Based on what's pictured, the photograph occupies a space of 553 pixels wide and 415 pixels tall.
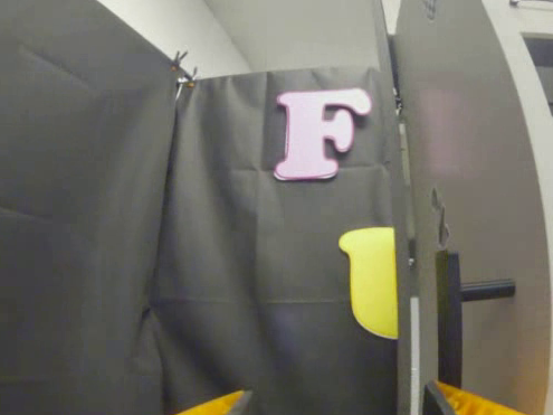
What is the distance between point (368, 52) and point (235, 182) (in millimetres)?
2341

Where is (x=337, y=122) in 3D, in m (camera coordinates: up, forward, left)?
(0.290, 1.030, -0.178)

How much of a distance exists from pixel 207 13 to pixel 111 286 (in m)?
2.301

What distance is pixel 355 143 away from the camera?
0.994m

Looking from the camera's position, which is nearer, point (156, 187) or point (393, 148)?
point (393, 148)

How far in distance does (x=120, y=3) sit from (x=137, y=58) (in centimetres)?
79.0

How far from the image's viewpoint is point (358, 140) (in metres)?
0.996

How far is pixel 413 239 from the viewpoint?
15.13 inches

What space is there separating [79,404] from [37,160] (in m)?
0.636

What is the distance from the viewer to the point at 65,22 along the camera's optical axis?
757 millimetres

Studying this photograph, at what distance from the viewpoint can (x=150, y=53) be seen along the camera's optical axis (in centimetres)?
110.6

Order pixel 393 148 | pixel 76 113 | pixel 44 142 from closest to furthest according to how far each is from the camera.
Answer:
pixel 393 148
pixel 44 142
pixel 76 113

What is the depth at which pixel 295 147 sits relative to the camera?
1044 millimetres

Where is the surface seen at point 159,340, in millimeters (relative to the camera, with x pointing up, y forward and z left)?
(-421, 918, 348)

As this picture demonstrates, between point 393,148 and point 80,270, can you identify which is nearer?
point 393,148

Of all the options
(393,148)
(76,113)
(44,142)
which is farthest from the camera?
(76,113)

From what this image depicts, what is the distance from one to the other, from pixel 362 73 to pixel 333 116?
0.238 meters

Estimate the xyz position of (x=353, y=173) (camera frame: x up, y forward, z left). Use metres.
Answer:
(0.105, 0.960, -0.210)

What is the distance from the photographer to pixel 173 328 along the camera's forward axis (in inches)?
36.09

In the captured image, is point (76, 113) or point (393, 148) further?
point (76, 113)

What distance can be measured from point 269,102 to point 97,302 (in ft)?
2.789

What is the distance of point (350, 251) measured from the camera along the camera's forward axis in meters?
0.867

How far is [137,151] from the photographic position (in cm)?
101.1
